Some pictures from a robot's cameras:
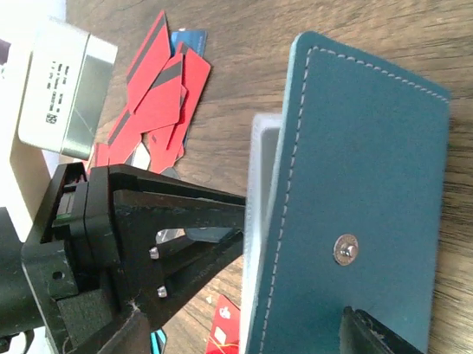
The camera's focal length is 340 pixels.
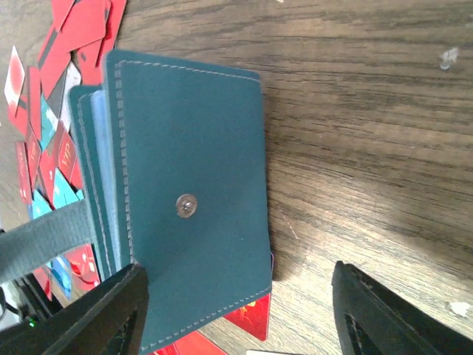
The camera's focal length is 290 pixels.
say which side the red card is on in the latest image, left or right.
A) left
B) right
A

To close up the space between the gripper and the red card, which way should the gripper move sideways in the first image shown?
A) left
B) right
A

